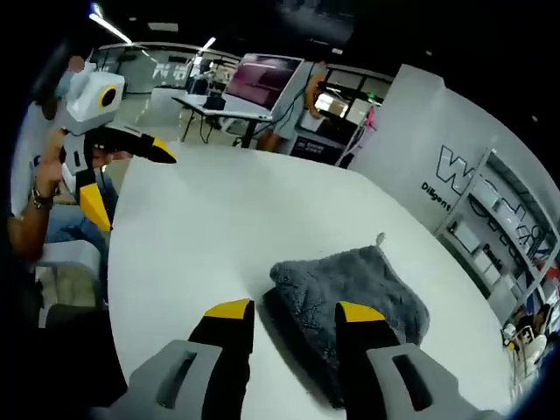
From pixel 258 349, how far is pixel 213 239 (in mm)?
157

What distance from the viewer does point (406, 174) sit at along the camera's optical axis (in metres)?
2.181

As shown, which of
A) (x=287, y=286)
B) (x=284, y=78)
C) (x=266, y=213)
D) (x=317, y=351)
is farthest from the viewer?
(x=284, y=78)

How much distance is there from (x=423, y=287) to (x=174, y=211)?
0.560 meters

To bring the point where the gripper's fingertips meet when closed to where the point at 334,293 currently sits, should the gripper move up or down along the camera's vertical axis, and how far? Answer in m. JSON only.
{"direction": "down", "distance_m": 0.025}

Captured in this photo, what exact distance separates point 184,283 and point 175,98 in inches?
25.93

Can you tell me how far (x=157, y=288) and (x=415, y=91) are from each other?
3159 millimetres

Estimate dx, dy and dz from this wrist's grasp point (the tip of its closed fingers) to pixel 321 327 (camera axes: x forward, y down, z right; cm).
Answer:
(1.3, 4.1, 1.7)

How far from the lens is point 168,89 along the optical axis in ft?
7.114

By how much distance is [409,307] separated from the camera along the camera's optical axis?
0.593 feet

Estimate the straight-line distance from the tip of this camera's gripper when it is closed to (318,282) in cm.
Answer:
6.4

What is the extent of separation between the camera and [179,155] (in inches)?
15.48

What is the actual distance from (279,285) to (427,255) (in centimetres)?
62.2

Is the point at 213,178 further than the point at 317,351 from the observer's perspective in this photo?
Yes

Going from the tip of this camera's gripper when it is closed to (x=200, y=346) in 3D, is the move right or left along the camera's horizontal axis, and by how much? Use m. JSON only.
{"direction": "left", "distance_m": 0.049}

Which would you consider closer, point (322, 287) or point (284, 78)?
point (322, 287)

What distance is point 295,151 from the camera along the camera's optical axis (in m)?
2.215

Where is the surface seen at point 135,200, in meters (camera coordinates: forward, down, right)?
(0.221, -0.028, -0.249)

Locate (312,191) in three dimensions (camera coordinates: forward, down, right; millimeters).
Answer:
(522, -77, 67)

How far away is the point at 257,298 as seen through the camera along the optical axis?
198mm

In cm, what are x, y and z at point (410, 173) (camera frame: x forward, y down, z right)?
(214.0, -62.4, 170.1)

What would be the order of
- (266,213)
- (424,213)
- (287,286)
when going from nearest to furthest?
1. (287,286)
2. (266,213)
3. (424,213)

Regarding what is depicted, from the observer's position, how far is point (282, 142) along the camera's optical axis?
2.152m

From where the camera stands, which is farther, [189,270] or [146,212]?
[146,212]

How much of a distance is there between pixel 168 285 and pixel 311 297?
0.153 metres

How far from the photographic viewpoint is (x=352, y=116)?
3169 mm

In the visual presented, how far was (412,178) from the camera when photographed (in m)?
2.137
